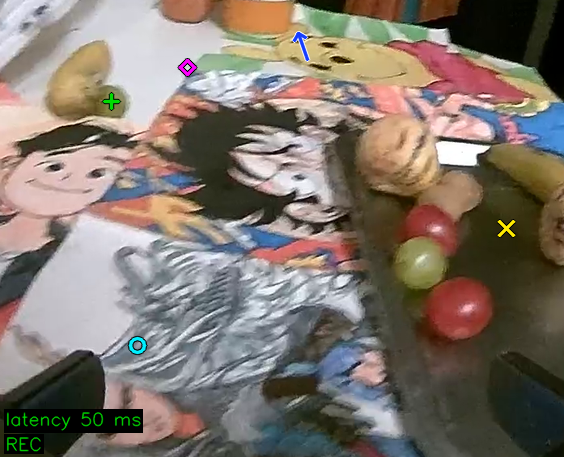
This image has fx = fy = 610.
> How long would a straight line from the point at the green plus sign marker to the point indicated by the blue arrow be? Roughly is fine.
The distance separating the point at the green plus sign marker and the point indicated by the blue arrow is roughly 33 cm.
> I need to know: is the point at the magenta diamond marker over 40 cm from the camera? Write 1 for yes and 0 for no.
1
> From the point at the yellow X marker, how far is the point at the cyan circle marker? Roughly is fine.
From the point at the yellow X marker to the point at the cyan circle marker it is 24 cm.
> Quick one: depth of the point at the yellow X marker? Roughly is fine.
The point at the yellow X marker lies at roughly 37 cm from the camera.
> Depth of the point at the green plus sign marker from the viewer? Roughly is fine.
The camera is separated from the point at the green plus sign marker by 41 cm.
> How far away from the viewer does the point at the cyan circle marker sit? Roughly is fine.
In camera coordinates, the point at the cyan circle marker has a depth of 24 cm.
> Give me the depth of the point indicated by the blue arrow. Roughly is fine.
The camera is separated from the point indicated by the blue arrow by 68 cm.
